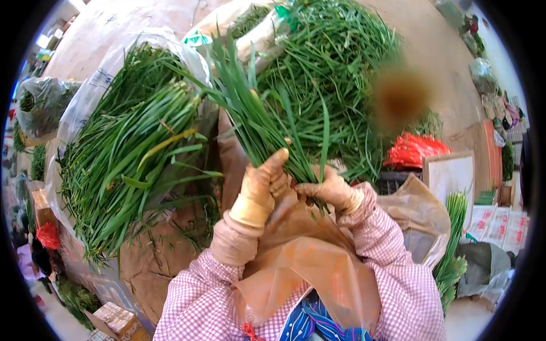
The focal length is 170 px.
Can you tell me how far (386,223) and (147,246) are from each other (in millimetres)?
913

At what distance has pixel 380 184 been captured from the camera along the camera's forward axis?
62.7 cm

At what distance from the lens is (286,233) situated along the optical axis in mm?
370

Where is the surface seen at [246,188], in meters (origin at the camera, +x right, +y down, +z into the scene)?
(-0.034, 0.026, 0.275)

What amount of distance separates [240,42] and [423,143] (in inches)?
32.20

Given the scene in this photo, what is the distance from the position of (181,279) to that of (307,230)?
293 millimetres

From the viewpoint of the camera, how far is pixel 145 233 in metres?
0.633

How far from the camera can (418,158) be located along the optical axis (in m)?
0.425

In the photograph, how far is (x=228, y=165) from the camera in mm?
375

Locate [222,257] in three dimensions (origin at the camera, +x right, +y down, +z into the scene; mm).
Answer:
(-82, 152, 278)

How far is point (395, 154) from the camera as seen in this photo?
1.729 feet

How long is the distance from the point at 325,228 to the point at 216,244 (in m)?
0.253

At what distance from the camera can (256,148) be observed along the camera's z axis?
276mm

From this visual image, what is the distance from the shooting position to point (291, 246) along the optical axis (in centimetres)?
30.4

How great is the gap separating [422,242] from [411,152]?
0.337 meters

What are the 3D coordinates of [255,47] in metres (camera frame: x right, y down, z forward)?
(-0.046, -0.474, 0.535)

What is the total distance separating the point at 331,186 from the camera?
0.299m
